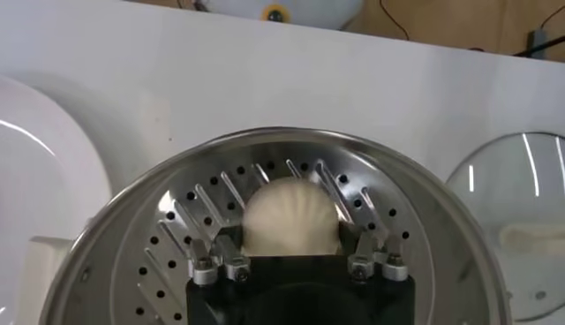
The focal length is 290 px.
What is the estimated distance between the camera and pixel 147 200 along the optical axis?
0.741 ft

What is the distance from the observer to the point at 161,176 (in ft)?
0.547

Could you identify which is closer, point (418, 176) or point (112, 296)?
point (418, 176)

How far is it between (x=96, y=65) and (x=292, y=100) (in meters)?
0.246

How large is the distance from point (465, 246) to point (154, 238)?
238mm

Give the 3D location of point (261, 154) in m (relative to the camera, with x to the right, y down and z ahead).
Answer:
(-0.018, -0.011, 0.238)

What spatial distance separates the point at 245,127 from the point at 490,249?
289mm

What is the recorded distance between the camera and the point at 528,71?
41.9 cm

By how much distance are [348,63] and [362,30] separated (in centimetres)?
80.7

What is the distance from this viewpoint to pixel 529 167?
43.3cm

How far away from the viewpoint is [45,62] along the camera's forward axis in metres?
0.346

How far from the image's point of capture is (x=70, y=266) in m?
0.162

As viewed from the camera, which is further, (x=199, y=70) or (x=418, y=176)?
(x=199, y=70)

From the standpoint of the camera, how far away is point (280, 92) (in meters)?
0.383

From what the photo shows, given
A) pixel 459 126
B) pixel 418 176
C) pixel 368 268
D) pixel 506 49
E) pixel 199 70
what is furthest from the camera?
pixel 506 49

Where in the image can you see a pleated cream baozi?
(291, 213)

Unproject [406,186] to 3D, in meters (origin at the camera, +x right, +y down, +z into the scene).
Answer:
(0.101, 0.016, 0.240)

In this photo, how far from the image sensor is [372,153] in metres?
0.181
